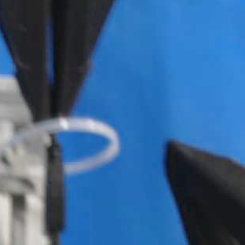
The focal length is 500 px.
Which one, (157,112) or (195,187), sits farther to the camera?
(157,112)

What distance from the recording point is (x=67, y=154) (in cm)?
28.2

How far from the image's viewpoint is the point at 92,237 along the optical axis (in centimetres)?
25.8

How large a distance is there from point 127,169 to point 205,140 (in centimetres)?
5.6

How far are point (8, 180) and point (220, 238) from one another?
12.9cm

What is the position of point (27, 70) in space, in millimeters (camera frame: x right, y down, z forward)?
(-37, -20, 193)

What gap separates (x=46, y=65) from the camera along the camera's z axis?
194mm

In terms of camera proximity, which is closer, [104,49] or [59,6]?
[59,6]

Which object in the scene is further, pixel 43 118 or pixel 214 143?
pixel 214 143

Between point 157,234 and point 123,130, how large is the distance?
2.60 inches

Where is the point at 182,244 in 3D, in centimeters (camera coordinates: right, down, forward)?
(3.2, 6.5, 26.8)

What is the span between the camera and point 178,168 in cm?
14.1

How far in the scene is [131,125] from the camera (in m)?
0.304

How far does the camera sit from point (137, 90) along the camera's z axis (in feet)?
1.052

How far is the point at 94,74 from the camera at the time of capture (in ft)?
1.048

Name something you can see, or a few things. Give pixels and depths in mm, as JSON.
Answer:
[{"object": "plug", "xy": [54, 199], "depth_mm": 186}]

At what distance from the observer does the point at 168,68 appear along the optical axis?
338mm

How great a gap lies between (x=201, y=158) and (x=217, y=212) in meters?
0.022
